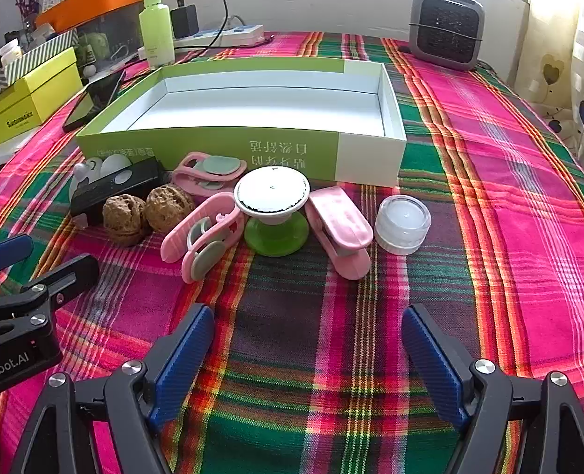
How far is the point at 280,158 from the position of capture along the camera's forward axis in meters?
0.164

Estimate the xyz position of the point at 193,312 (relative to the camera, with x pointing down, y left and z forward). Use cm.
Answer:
(2.9, 3.7, 10.2)

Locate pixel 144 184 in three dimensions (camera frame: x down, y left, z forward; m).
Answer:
(-0.031, 0.088, 0.153)

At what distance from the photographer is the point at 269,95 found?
0.253 m

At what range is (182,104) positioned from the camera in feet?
0.848

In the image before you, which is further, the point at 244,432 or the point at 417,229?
the point at 417,229

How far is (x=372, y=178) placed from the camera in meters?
0.164

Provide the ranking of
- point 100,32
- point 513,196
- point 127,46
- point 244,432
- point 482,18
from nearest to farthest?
point 244,432, point 513,196, point 482,18, point 100,32, point 127,46

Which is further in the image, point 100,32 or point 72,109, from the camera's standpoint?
point 100,32

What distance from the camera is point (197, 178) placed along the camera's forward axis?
16.2cm

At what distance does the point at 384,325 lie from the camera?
0.116m

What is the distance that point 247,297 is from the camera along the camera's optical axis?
0.127 m

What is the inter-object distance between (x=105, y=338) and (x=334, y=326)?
111 millimetres

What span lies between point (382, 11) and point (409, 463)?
2.380 ft

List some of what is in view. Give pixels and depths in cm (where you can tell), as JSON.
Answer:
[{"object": "empty green-and-white box", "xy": [214, 149], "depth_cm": 16.7}, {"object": "small grey heater", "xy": [447, 28], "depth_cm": 30.2}, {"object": "small clear jar", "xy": [403, 217]}]

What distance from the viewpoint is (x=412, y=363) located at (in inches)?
4.11

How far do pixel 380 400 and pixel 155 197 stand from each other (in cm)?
14.2

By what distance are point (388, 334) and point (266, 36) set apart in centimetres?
55.7
